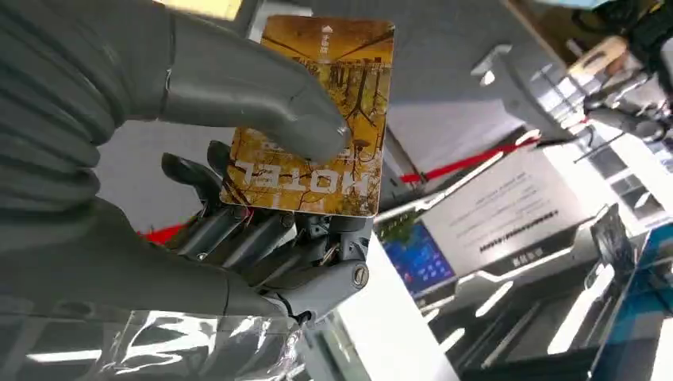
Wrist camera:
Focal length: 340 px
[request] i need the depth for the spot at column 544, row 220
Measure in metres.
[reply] ~6.907 metres
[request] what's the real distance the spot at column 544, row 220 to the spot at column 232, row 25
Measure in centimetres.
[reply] ~727.3 centimetres
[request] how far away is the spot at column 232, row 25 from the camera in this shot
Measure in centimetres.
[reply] ~145.1 centimetres
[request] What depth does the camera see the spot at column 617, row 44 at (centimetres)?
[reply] ~184.9 centimetres
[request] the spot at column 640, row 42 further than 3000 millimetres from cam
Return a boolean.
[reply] false
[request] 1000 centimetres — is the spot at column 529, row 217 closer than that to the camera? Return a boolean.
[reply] true
